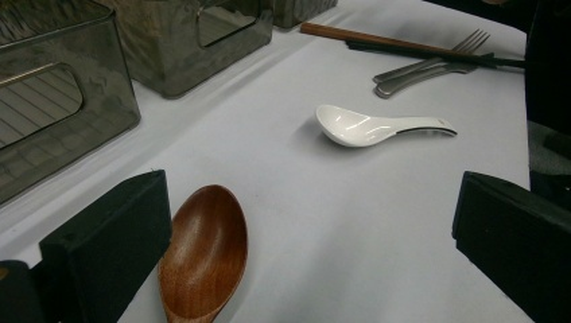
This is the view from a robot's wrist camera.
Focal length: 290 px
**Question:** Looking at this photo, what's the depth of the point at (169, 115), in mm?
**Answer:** I'd say 221 mm.

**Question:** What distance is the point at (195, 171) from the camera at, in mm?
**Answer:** Looks like 189 mm.

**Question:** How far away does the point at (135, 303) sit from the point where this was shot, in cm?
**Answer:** It's 13.3 cm away.

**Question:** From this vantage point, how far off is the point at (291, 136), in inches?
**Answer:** Close to 8.8 in.

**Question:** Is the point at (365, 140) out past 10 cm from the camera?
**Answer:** Yes

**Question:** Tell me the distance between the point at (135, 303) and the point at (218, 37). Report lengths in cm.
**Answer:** Approximately 22.1 cm.

